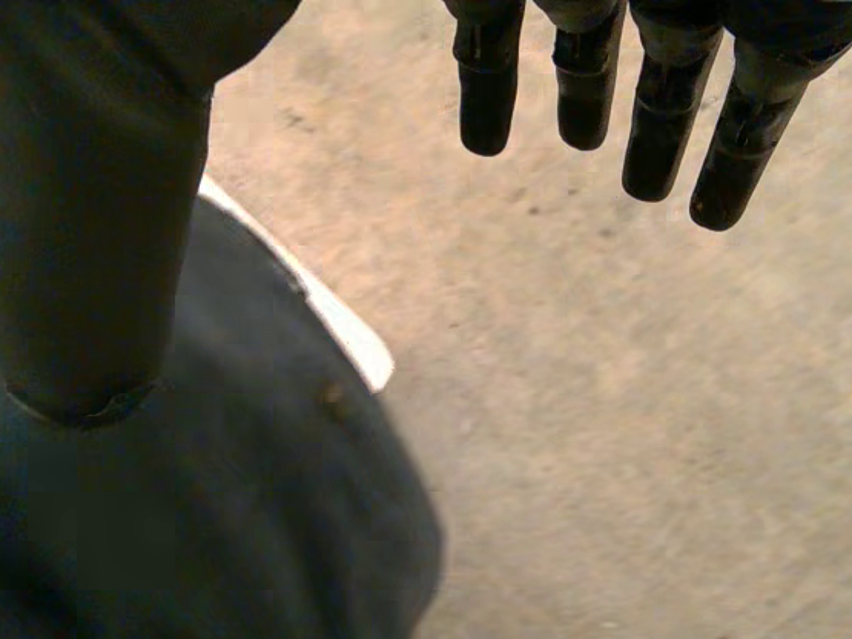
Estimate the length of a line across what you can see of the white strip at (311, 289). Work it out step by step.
Physical size ≈ 25.0 cm
Edges: (233, 199), (388, 378)
Size in the image = sqrt((388 - 233)^2 + (378 - 199)^2) = 237 px
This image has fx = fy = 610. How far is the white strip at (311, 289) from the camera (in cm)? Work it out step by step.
Depth = focal length * physical size / size in the image = 610 * 25.0 / 237 = 64.3 cm
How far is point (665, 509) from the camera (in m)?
0.678
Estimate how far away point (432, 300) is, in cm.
63.6
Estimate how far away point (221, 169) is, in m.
0.619
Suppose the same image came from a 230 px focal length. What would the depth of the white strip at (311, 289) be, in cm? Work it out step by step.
Depth = focal length * physical size / size in the image = 230 * 25.0 / 237 = 24.3 cm
